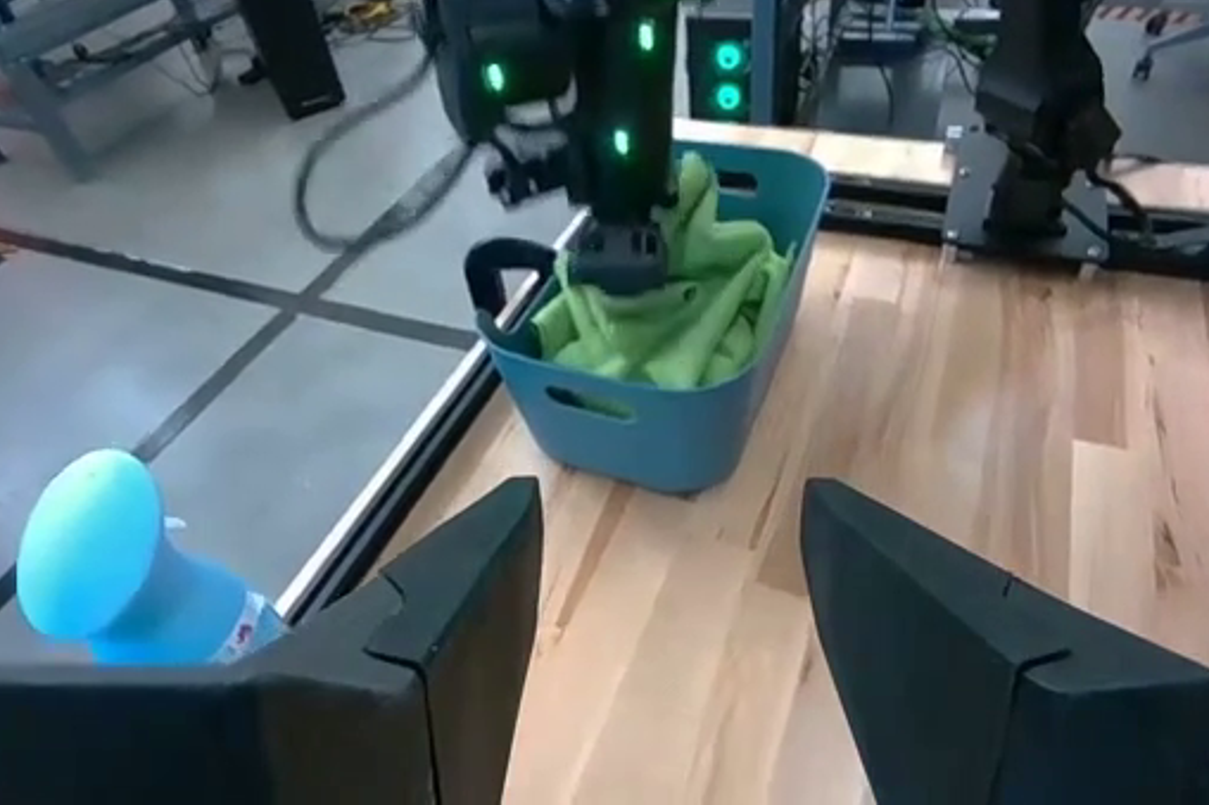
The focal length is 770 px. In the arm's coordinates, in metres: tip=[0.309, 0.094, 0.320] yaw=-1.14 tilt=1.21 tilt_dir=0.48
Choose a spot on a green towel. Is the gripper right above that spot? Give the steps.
Green towel: at (678, 338)
Going straight down, the gripper lands: below the picture
Gap right in the picture ≈ 0.003 m
Gap up in the picture ≈ 0.334 m
Picture right, in the arm's axes = (cos(yaw), sin(yaw)) = (cos(-1.14), sin(-1.14)) = (0.418, -0.909)
Picture up, in the arm's axes = (-sin(yaw), cos(yaw)) = (0.909, 0.418)
Move = gap right * picture right + gap up * picture up = 0.003 * (0.418, -0.909) + 0.334 * (0.909, 0.418) = (0.305, 0.137) m
Target = tip + move = (0.309, 0.094) + (0.305, 0.137) = (0.614, 0.231) m
Distance to move = sqrt(0.305^2 + 0.137^2) = 0.334 m
Lined up (within 0.02 m)? 0.334 >= 0.02, so no
